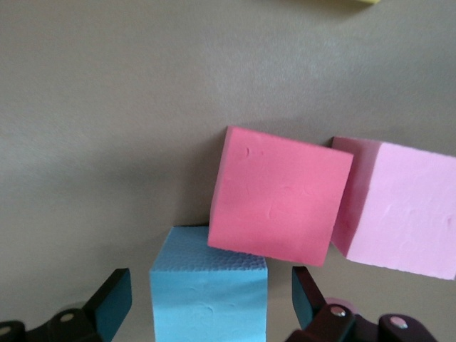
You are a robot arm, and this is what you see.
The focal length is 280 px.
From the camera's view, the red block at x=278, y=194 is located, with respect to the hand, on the right.
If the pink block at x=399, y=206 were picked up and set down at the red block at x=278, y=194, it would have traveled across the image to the left.
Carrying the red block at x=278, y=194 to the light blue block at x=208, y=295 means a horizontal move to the left in the frame.
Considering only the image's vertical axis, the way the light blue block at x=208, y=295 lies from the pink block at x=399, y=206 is down.
